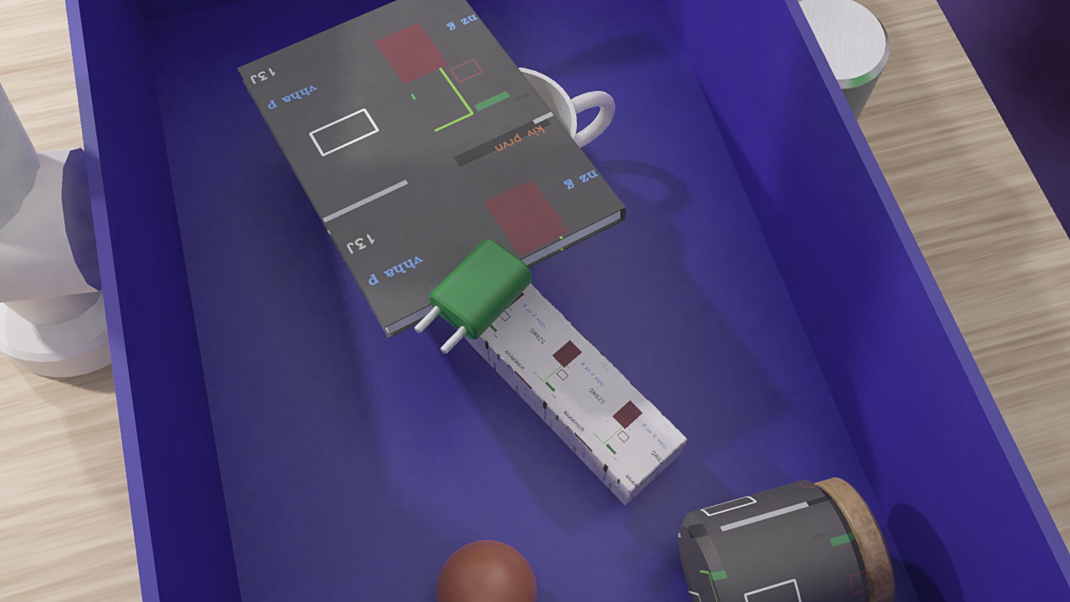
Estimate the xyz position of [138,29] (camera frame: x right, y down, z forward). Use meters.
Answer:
(-0.286, -0.196, 0.757)

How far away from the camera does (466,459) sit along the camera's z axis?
656 mm

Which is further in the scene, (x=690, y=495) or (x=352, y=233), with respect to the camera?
(x=690, y=495)

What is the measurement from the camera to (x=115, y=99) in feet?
2.048

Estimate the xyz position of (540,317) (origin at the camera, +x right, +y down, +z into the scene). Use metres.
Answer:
(0.003, 0.010, 0.659)

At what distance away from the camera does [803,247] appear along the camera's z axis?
661mm

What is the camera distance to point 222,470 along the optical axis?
2.136 feet

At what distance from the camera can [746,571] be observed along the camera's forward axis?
54.4cm

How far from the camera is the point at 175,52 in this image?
783mm

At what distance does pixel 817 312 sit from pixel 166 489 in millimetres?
399

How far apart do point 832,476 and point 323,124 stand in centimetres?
38.4

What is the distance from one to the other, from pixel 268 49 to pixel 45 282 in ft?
0.905

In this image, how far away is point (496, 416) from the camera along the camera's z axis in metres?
0.668

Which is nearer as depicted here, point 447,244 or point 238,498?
point 447,244

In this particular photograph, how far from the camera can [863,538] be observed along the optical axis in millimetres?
556

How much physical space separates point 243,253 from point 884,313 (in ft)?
1.362

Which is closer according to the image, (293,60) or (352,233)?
(352,233)
